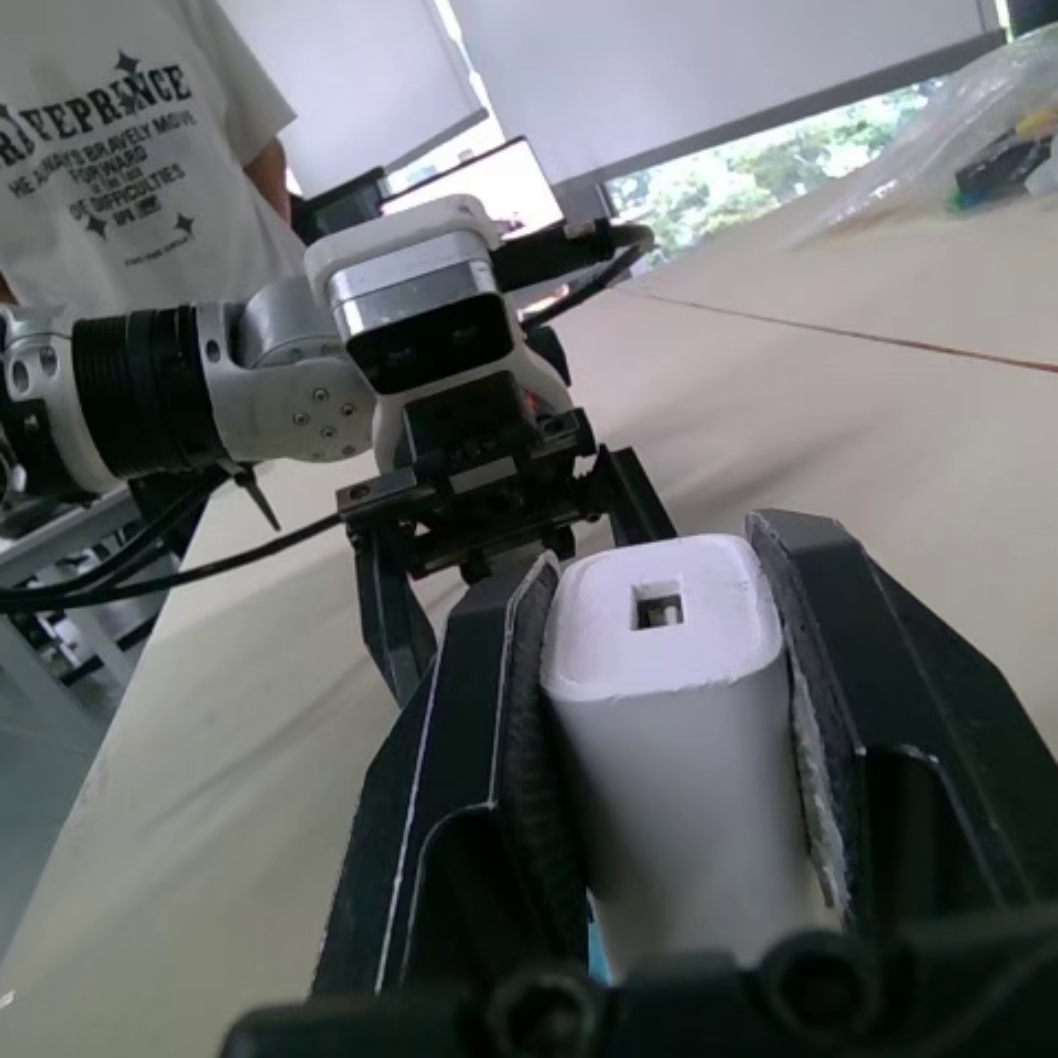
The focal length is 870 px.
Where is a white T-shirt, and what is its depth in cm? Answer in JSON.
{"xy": [89, 131], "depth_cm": 104.3}
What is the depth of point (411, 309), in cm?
19.8
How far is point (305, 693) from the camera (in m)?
0.333
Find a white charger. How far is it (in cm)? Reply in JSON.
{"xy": [671, 750], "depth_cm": 7.2}
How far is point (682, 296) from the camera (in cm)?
59.9
